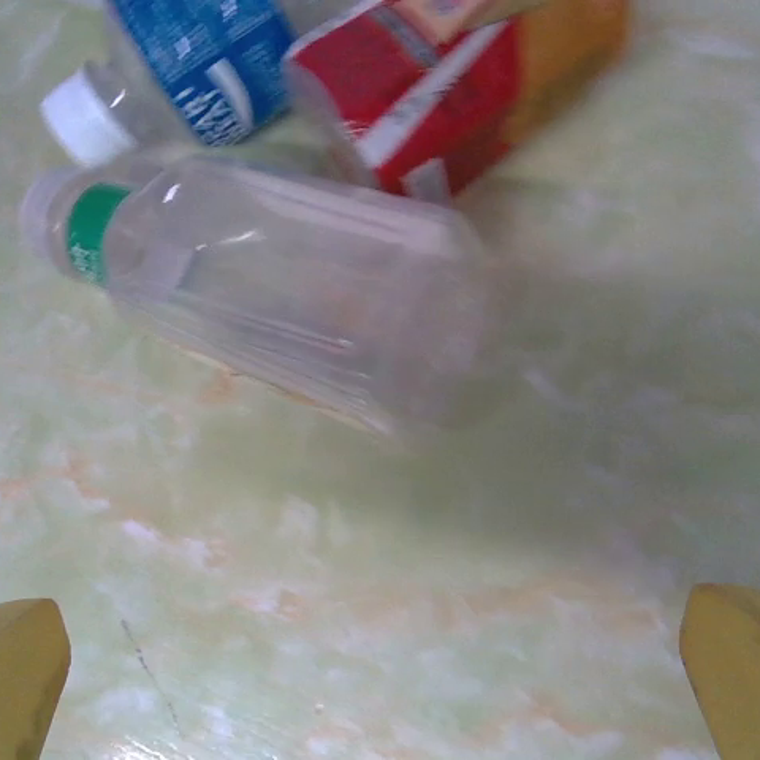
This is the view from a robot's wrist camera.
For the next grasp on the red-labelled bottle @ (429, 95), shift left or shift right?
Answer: Right
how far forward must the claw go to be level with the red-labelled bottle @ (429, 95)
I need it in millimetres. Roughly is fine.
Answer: 113 mm
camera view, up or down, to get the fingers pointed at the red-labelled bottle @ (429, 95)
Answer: Up
